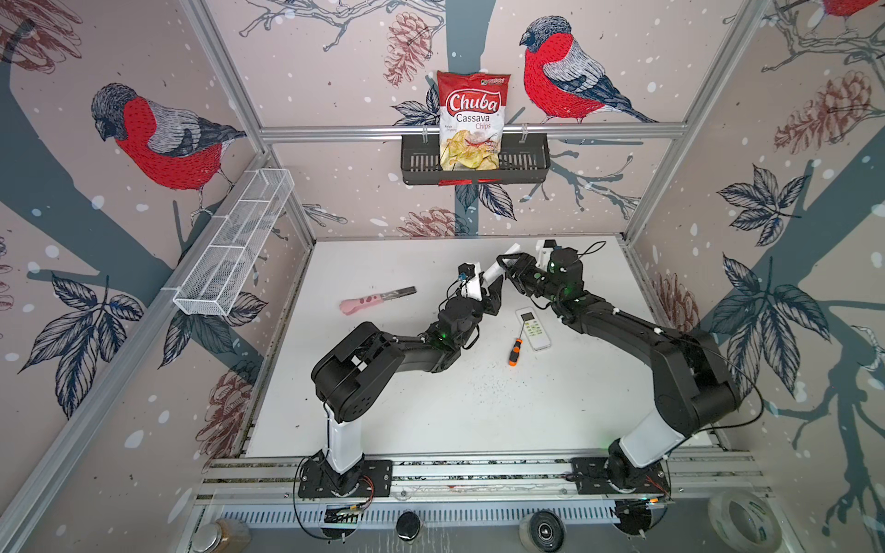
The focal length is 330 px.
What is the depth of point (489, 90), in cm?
83.8
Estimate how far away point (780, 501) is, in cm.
71.9
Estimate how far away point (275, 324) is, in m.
1.06
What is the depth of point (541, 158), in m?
0.95
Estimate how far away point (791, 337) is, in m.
0.67
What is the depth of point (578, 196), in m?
1.16
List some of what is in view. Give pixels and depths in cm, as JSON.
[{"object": "orange black screwdriver", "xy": [513, 357], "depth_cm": 91.7}, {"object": "Chuba cassava chips bag", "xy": [473, 106], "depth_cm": 84.1}, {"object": "clear tape roll", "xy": [745, 520], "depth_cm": 70.9}, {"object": "pink handled knife", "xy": [354, 304], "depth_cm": 102.3}, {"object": "aluminium base rail", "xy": [531, 479], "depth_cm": 75.7}]
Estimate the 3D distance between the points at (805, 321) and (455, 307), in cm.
67.1
